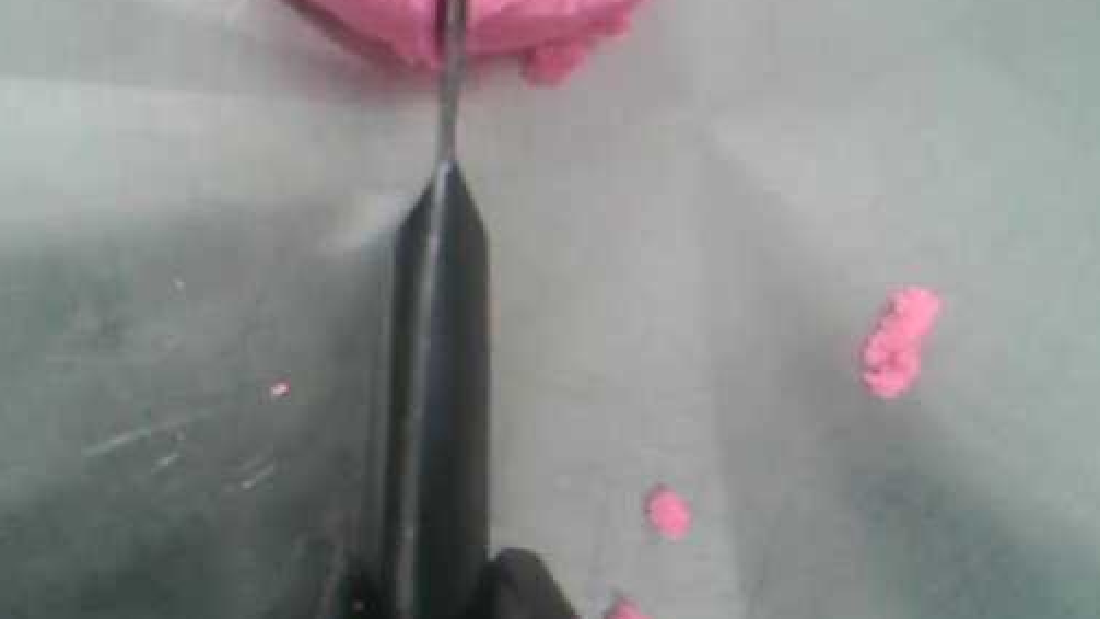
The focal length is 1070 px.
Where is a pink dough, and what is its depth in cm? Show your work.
Pixel: (895, 342)
Opposite edges: (879, 396), (915, 286)
Apparent size = sqrt((915 - 879)^2 + (396 - 286)^2) = 116 px
Actual size ≈ 1.6 cm
Distance = focal length * actual size / apparent size = 1070 * 1.6 / 116 = 14.8 cm
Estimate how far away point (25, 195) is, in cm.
12.9
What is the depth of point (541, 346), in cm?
14.2
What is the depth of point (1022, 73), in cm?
15.6
